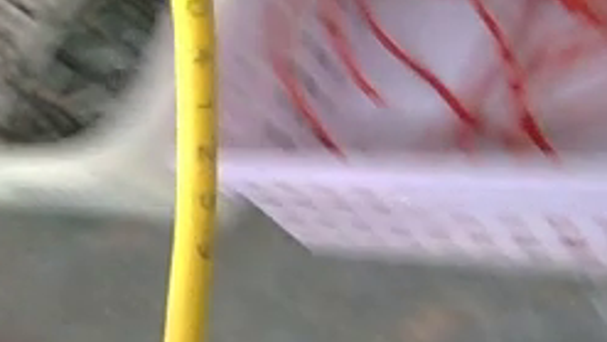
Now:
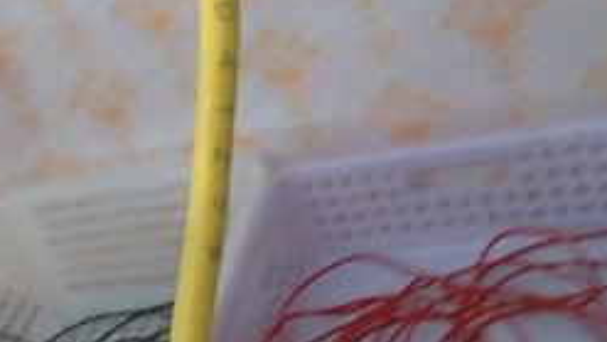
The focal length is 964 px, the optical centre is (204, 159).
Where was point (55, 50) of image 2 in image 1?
out of view
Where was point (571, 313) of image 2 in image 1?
out of view
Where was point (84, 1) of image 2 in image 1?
out of view
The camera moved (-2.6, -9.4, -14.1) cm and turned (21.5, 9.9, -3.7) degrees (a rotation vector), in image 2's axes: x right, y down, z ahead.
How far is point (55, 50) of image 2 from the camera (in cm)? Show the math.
Same point in image 1: out of view, so can't triangulate
Estimated depth ≈ 70.1 cm
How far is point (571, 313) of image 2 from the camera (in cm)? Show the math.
Same point in image 1: out of view, so can't triangulate
Estimated depth ≈ 57.1 cm
